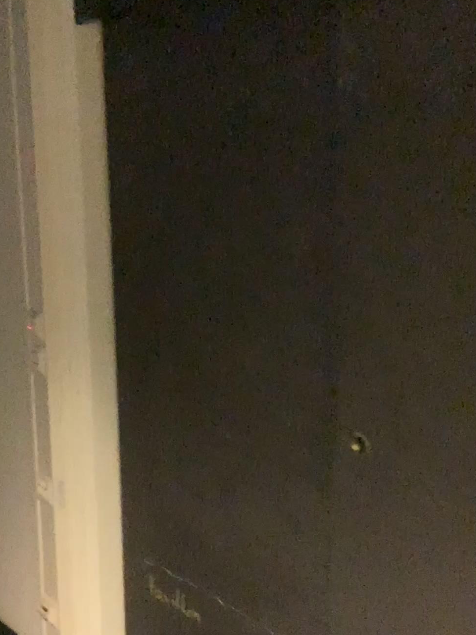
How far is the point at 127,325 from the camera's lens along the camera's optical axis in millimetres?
2231

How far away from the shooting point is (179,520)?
2.14 metres

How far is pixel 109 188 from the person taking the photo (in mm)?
2224

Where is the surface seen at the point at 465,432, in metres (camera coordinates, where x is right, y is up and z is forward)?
(0.40, -0.20, 1.39)

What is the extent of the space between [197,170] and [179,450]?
734mm

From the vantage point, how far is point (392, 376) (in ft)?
4.93

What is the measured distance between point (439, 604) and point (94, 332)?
122cm

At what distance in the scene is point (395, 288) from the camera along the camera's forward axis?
4.84 ft

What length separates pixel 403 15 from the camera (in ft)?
4.61

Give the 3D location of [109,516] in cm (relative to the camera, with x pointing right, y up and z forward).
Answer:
(-39, -60, 234)

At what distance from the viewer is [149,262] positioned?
2117 millimetres

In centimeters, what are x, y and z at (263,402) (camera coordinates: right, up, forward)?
(6, -20, 182)

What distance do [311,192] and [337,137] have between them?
0.13 m

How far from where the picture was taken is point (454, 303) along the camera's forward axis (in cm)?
138

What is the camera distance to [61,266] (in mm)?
2252

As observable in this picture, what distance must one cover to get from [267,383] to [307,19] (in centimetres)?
78

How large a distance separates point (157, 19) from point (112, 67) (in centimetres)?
23

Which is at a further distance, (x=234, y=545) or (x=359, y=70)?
(x=234, y=545)

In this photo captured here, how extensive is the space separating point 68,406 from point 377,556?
109 cm
